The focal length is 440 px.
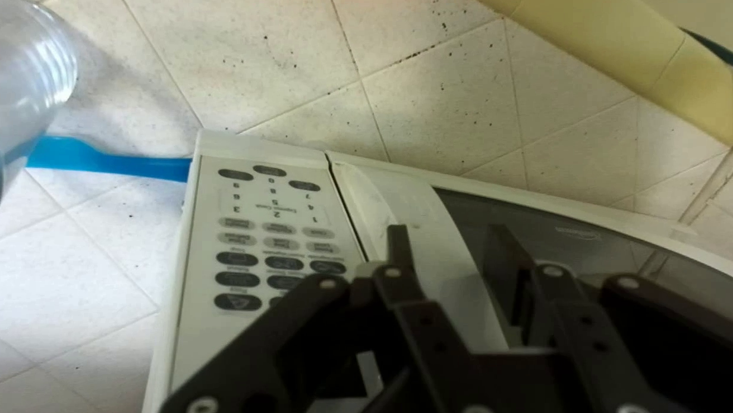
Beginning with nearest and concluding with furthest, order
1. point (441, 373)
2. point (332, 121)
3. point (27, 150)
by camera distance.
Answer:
point (441, 373) → point (27, 150) → point (332, 121)

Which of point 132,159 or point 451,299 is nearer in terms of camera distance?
point 451,299

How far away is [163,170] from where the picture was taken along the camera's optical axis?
29.3 cm

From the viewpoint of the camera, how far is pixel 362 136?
319 millimetres

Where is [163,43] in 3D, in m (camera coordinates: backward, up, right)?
(-0.255, 0.095, -0.119)

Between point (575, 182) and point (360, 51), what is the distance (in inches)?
9.34

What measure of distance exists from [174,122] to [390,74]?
146 mm

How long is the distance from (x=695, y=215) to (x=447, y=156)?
31.5 centimetres

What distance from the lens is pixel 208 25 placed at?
25.7 cm

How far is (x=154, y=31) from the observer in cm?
25.1

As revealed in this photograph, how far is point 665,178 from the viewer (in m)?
0.425

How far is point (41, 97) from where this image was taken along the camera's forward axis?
18.9 cm

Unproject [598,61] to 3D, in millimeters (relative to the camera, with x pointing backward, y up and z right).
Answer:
(-336, 111, 179)

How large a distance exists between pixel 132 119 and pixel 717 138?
0.500 metres

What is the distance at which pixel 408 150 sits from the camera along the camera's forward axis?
0.336 m

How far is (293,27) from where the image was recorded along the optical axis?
0.881 feet

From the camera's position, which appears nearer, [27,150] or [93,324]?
[27,150]

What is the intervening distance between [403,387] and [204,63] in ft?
0.800

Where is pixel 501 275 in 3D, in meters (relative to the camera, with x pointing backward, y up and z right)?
(-0.149, -0.024, 0.046)

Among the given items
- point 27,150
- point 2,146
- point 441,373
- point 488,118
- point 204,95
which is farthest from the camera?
point 488,118

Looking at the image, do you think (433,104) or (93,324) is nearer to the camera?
(433,104)

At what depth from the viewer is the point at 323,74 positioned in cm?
28.8

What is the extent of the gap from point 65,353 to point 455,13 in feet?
1.312
